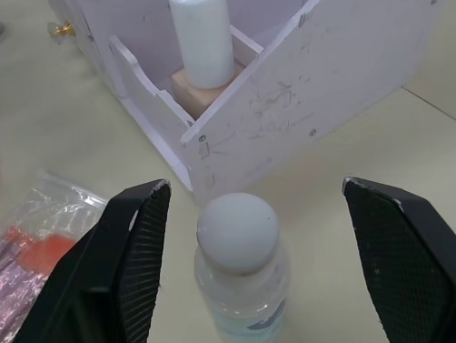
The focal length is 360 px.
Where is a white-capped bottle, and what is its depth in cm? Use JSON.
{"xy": [241, 264], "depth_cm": 9.4}
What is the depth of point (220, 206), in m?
0.100
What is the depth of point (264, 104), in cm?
18.0
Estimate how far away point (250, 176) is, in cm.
22.3
